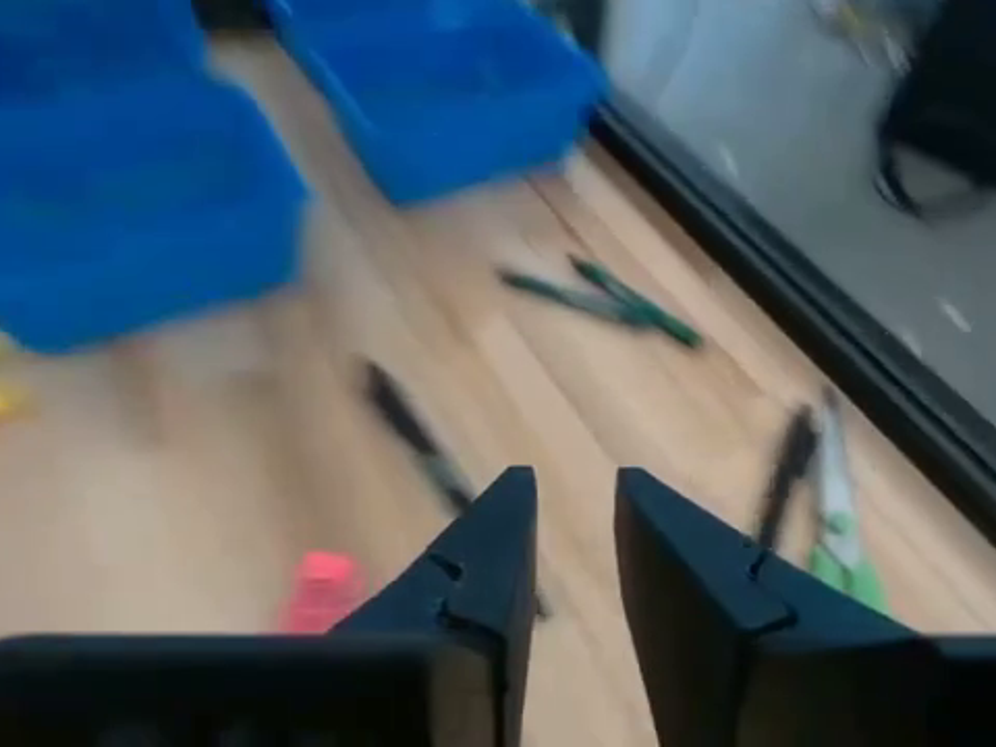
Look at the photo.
<question>Suppose a toy car drives from the pink eraser at column 320, row 592 straight to the photo's left side. Does it have to cross the middle of the photo?</question>
<answer>no</answer>
<question>In the camera view, which side of the pink eraser at column 320, row 592, left or right, faces toward the gripper?</question>
<answer>right</answer>
